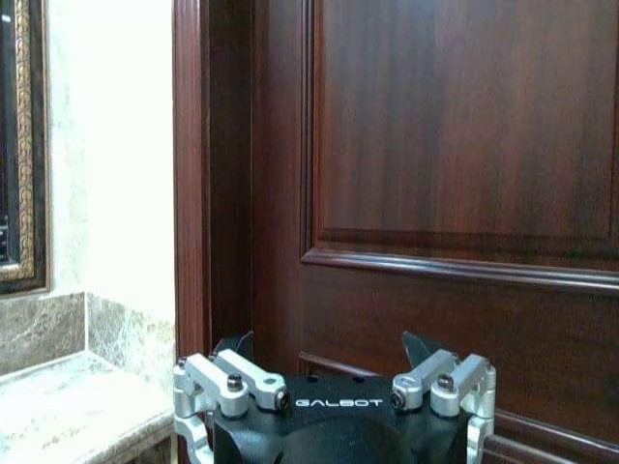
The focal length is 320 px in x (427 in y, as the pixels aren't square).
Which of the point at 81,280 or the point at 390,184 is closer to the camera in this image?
the point at 390,184

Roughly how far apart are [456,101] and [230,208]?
0.379 m

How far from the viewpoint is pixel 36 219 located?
2.187 feet

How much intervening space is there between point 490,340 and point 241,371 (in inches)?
14.33

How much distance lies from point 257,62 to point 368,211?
307mm

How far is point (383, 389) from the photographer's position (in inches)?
5.26

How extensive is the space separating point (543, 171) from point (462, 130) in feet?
0.315

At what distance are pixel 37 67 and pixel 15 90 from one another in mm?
56

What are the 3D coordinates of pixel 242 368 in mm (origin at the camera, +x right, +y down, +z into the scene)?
(-30, 43, 135)

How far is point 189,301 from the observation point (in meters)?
0.537

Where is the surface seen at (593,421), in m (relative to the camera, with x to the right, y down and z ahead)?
(0.303, 0.151, 0.339)

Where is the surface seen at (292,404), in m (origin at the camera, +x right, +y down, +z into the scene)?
(-0.008, 0.051, 0.126)

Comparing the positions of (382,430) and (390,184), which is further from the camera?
(390,184)

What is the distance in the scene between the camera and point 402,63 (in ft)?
1.453

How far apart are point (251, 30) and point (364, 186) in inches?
12.49

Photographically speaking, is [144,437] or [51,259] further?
[51,259]

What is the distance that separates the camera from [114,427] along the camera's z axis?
0.508m

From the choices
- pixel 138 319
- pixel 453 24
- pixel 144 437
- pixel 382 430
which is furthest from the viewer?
pixel 138 319

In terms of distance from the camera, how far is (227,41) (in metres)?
0.546

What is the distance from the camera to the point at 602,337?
333 mm

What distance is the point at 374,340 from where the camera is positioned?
476mm

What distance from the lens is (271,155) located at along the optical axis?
577 mm

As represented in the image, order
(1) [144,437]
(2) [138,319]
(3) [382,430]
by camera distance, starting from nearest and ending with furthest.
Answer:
1. (3) [382,430]
2. (1) [144,437]
3. (2) [138,319]
